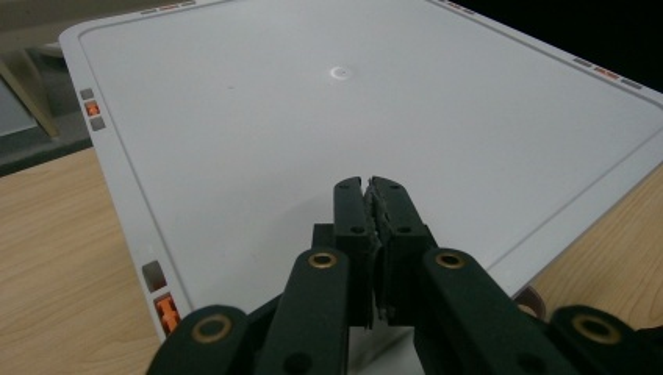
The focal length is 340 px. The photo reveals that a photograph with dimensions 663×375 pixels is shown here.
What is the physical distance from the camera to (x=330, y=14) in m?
0.233

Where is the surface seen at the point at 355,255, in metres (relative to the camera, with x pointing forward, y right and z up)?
(0.074, 0.006, -0.015)

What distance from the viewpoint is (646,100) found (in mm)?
168

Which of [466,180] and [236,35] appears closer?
[466,180]

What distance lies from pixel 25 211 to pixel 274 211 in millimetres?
336

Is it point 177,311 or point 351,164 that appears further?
point 351,164

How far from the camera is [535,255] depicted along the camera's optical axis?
107 millimetres

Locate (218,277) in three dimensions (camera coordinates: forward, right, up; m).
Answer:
(0.099, -0.033, -0.027)

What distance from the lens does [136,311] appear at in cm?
25.7

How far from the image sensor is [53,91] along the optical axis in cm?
142.4

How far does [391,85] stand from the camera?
0.174 m

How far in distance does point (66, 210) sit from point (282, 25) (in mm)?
274

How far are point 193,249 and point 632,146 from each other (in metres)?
0.181

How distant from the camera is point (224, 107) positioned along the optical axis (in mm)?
157

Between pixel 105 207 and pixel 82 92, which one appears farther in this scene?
pixel 105 207

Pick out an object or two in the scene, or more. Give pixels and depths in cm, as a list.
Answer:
- flat white lid [376, 117]: 15.5 cm

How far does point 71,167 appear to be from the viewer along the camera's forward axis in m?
0.359

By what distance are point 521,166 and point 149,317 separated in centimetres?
26.8
